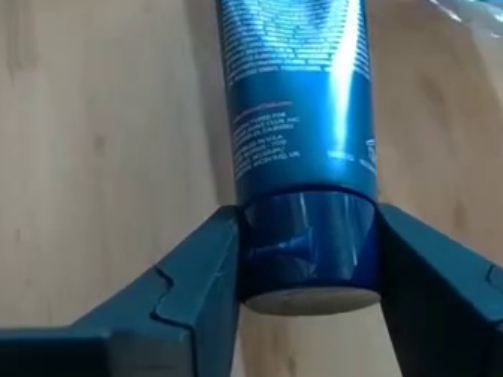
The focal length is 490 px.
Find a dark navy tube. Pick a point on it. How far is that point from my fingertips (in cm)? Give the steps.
Where the fingertips would meet: at (314, 220), depth ≈ 10.9 cm
Dark navy tube: at (295, 56), depth ≈ 11.2 cm
Ahead = object depth − fingertip depth = 11.2 − 10.9 = 0.3 cm
Right of the fingertips ≈ -0.4 cm
Down from the fingertips ≈ -3.7 cm
Distance = √(ahead² + right² + down²) = √(0.3² + (-0.4)² + (-3.7)²) = 3.7 cm
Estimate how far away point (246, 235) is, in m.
0.095
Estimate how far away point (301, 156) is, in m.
0.098
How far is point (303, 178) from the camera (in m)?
0.095
